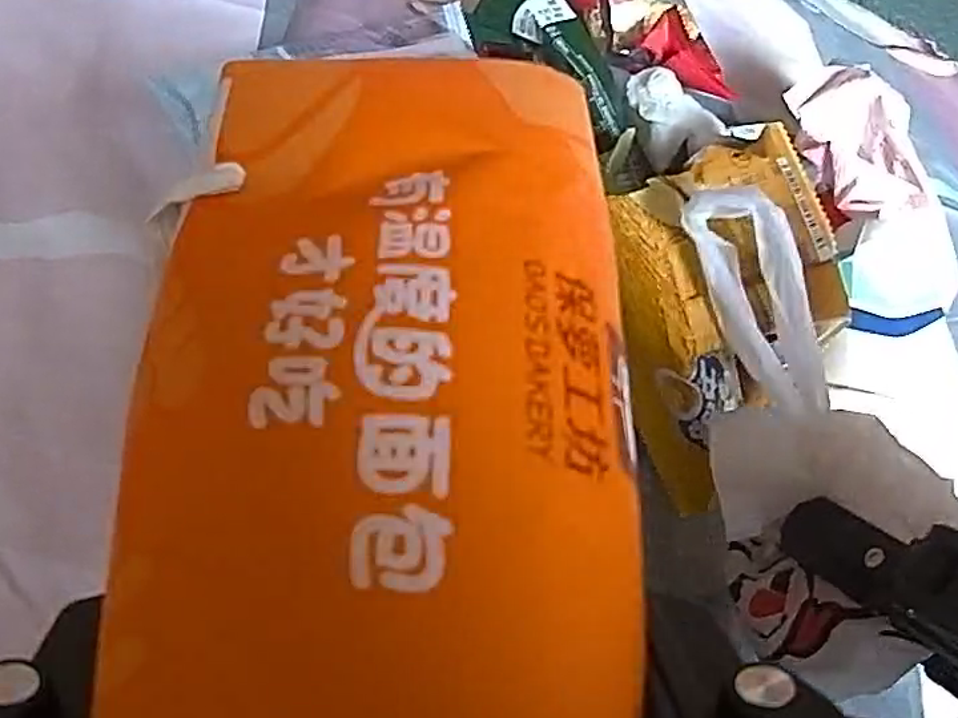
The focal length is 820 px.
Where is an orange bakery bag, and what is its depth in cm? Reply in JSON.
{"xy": [379, 483], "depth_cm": 8.5}
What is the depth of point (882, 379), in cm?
35.5
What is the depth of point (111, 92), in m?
0.29
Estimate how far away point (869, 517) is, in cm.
18.8
